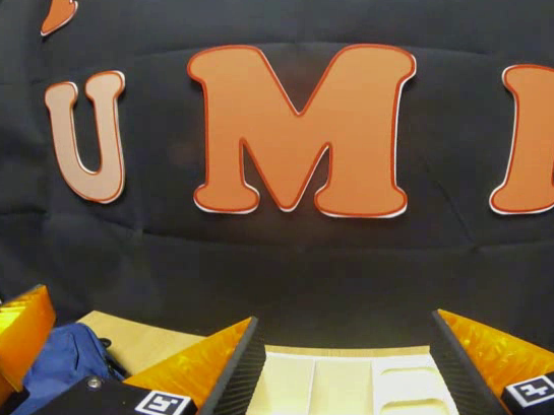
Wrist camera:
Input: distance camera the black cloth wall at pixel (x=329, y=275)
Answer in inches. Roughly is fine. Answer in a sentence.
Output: In this image, the depth of the black cloth wall at pixel (x=329, y=275) is roughly 22 in.
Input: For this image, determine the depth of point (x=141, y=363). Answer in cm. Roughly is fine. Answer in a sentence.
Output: The camera is separated from point (x=141, y=363) by 61 cm.
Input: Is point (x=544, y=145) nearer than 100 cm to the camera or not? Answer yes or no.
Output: yes
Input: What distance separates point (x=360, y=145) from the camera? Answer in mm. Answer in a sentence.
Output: Point (x=360, y=145) sits 476 mm from the camera.
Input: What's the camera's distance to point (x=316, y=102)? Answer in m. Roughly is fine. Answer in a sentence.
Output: In this image, the depth of point (x=316, y=102) is roughly 0.47 m.
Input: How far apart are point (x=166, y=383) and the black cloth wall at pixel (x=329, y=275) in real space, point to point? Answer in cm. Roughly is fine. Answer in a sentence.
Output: distance from point (x=166, y=383) to the black cloth wall at pixel (x=329, y=275) is roughly 50 cm
